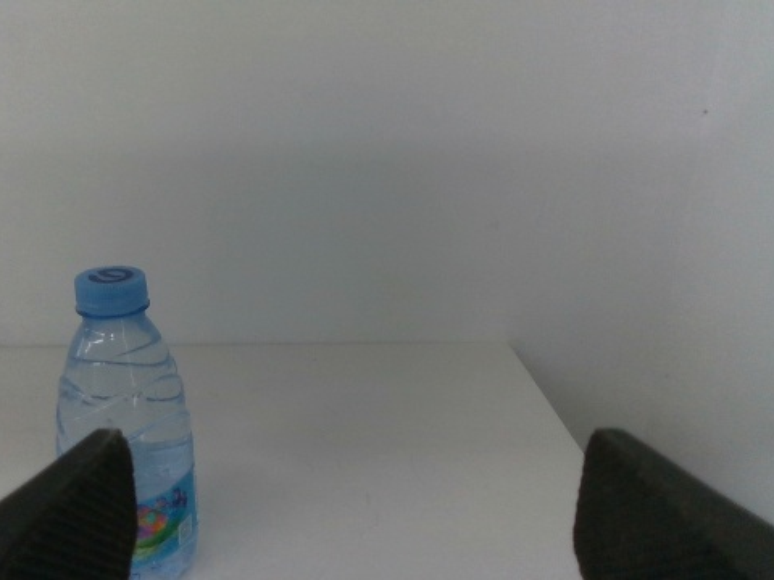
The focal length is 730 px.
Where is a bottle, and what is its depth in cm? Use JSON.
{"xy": [120, 385], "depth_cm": 32.5}
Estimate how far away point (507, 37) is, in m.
0.56
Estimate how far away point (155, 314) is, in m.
0.64
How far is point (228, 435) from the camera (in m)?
0.51
